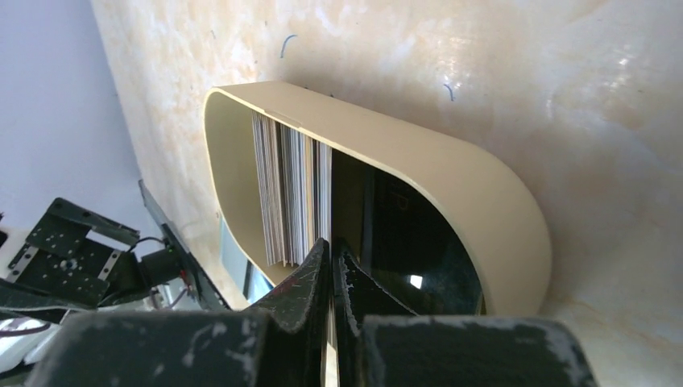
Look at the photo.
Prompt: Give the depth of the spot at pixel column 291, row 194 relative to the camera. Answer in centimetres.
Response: ~16.8 centimetres

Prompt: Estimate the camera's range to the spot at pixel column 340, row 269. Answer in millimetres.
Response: ~107 millimetres

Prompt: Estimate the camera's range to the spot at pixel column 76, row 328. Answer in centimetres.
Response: ~3.3 centimetres

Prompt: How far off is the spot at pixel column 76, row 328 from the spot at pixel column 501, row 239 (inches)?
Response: ~3.4 inches

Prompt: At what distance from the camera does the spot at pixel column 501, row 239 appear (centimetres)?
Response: ~8.8 centimetres

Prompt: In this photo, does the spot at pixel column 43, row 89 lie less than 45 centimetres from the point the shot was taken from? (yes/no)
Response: no

